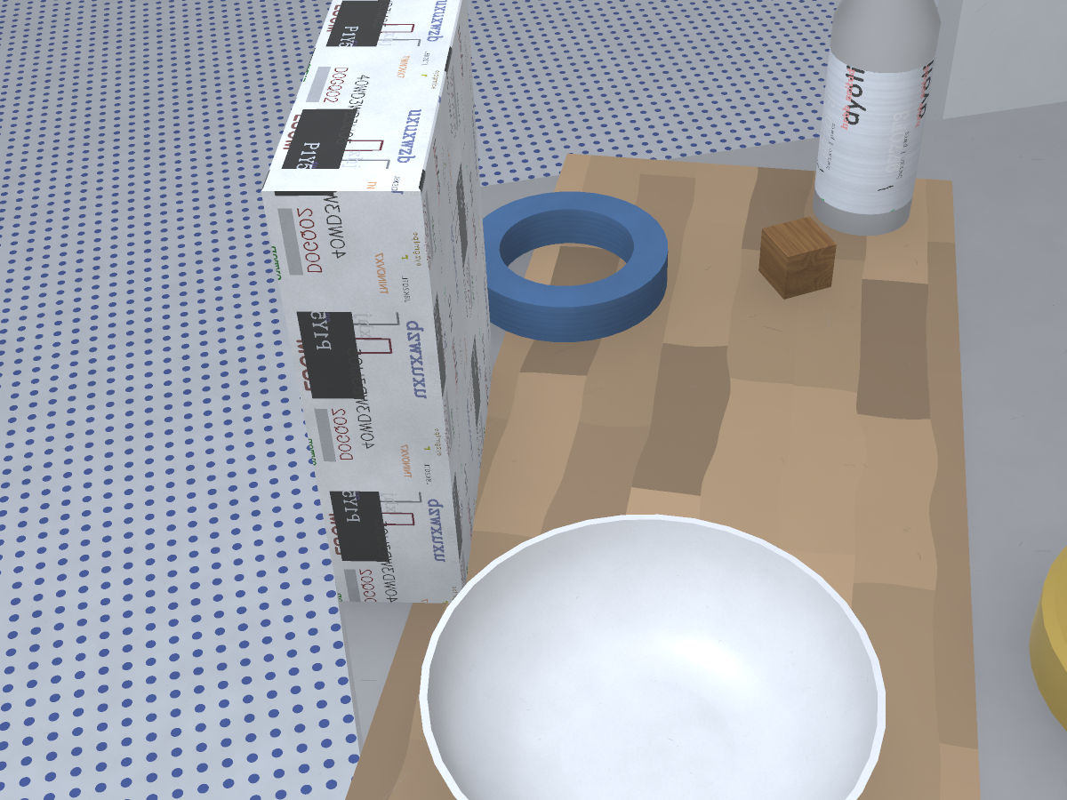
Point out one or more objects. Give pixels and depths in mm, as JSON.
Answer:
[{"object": "cube", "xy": [797, 257], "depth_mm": 773}]

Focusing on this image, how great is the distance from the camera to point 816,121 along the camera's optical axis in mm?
2611

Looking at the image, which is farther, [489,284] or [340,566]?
[489,284]

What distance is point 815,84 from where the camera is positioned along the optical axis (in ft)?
8.916

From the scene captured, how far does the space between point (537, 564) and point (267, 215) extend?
190mm

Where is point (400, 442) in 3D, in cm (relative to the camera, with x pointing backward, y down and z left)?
(-56.6, 1.7, 5.3)

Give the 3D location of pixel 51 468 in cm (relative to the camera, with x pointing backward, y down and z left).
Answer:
(-196.9, 9.5, 67.4)

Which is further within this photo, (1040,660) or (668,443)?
(668,443)

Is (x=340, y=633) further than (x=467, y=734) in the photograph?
Yes

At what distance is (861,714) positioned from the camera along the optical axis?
0.533 meters

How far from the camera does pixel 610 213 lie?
819 millimetres

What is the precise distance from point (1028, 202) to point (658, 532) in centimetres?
39.9

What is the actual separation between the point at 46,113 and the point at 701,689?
8.136 ft

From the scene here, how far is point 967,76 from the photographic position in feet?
6.787

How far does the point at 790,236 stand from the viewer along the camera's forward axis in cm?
78.4

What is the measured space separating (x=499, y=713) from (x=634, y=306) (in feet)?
0.908

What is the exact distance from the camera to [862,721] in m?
0.529

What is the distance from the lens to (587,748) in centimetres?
56.3
